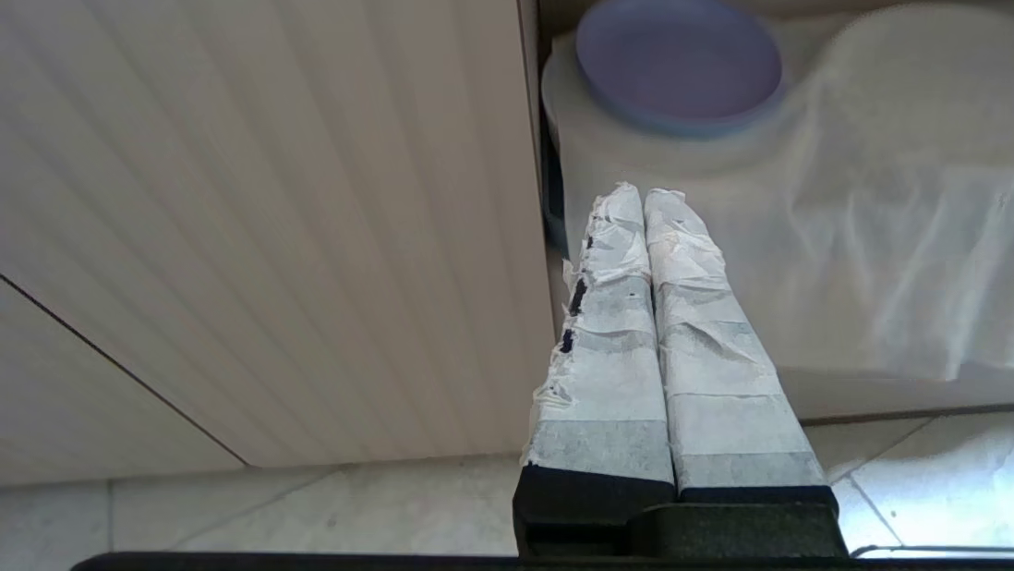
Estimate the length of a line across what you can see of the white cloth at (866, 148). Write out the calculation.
Real size ≈ 36.5 cm
Edge pixels: (854, 20), (888, 372)
Apparent size = √((888 − 854)² + (372 − 20)²) = 354 px
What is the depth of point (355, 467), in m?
0.80
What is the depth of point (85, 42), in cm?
30.7
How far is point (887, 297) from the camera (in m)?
0.54
